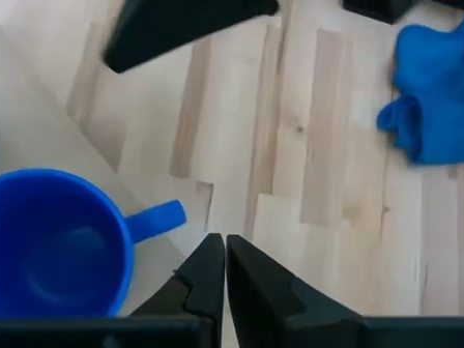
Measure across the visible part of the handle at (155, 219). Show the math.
Actual size ≈ 1.5 cm
Endpoints: (151, 207), (161, 233)
Apparent size = √((161 − 151)² + (233 − 207)²) = 28 px
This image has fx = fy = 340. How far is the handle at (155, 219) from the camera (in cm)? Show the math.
Distance from the camera = focal length × actual size ÷ apparent size = 340 × 1.5 ÷ 28 = 18.2 cm
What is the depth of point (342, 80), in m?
0.359
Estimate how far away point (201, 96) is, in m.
0.326
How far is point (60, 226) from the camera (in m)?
0.234
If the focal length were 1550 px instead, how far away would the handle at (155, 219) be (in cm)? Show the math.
Distance from the camera = focal length × actual size ÷ apparent size = 1550 × 1.5 ÷ 28 = 83.0 cm
